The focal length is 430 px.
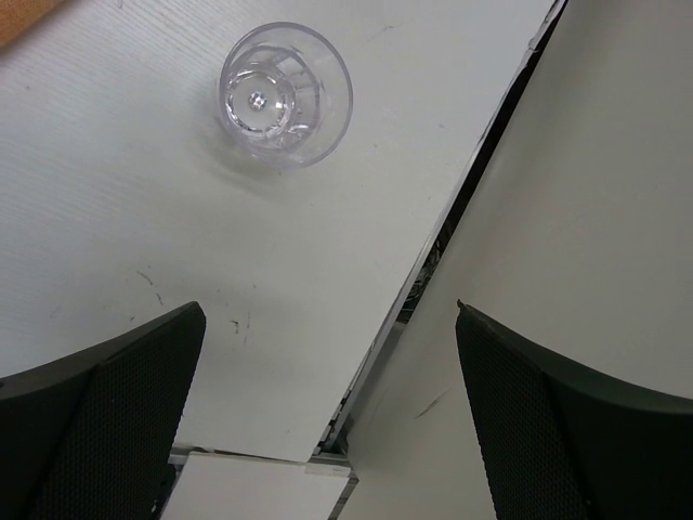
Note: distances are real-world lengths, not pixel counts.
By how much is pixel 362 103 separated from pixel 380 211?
100mm

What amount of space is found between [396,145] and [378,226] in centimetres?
7.8

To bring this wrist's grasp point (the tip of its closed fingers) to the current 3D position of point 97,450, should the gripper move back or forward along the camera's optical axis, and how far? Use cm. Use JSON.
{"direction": "back", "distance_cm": 6.3}

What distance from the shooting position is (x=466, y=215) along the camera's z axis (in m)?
0.503

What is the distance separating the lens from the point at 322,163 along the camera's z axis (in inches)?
14.56

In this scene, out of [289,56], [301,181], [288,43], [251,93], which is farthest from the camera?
[301,181]

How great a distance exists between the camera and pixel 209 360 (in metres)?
0.382

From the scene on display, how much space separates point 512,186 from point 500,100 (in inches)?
3.60

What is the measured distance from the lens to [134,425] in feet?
0.333

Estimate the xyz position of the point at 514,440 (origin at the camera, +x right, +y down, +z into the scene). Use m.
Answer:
(0.039, 0.040, 0.098)

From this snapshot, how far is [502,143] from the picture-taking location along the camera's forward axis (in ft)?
1.606

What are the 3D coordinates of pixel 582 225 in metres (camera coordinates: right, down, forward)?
(0.211, -0.037, 0.378)

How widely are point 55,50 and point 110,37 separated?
34 millimetres

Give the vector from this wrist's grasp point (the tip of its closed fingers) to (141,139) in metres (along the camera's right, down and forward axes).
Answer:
(-0.143, -0.109, 0.156)

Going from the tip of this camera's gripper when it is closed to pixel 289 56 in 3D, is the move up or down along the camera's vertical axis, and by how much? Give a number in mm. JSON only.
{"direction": "up", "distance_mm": 167}

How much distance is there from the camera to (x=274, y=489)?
18.08 inches

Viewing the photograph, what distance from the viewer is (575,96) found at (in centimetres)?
42.8

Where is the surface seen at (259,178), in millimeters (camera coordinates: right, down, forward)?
(-72, -73, 351)

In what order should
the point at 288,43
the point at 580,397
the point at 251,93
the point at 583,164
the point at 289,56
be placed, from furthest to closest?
the point at 583,164
the point at 251,93
the point at 289,56
the point at 288,43
the point at 580,397

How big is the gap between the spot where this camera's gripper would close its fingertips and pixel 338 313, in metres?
0.278

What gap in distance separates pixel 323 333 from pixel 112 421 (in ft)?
1.105

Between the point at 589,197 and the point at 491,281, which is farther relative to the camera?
the point at 491,281

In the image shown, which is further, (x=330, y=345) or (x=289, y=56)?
(x=330, y=345)

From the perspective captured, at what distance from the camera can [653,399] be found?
0.232 ft

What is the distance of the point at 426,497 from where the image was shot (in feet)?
1.379

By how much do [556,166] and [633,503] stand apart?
0.419 m
